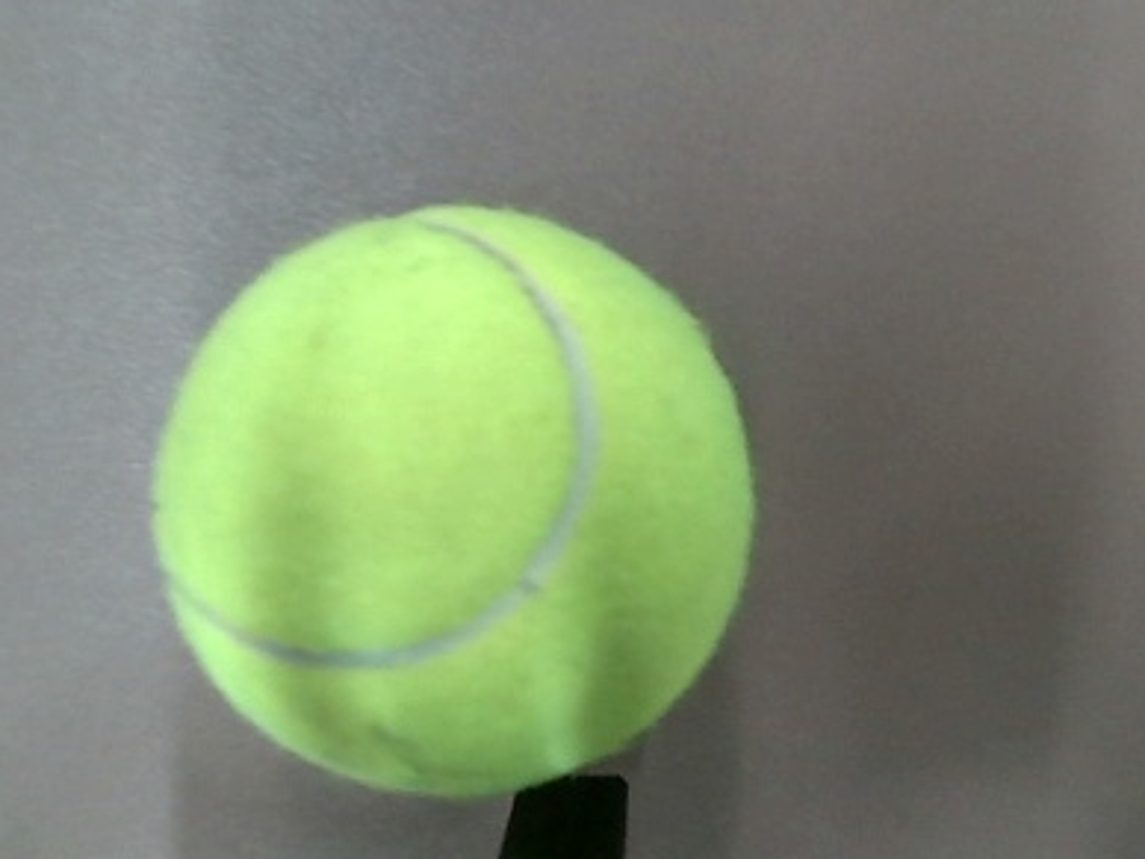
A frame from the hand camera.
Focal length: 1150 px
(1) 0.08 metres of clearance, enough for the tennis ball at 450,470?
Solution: Yes
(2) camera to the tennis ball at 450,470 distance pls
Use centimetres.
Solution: Roughly 10 centimetres.
